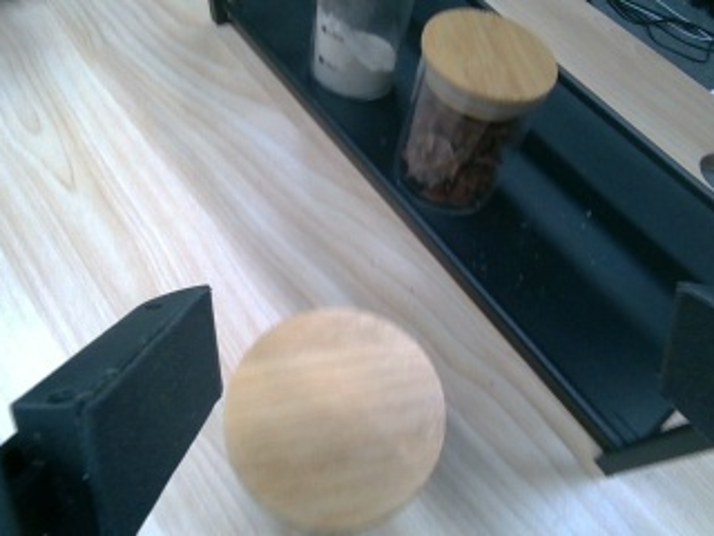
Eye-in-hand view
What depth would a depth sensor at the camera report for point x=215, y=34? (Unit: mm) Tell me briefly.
Around 361 millimetres.
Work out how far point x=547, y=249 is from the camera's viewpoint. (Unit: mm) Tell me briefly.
About 278 millimetres.
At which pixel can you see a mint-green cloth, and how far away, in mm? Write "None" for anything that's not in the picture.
None
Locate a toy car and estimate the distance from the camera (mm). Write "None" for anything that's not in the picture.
None
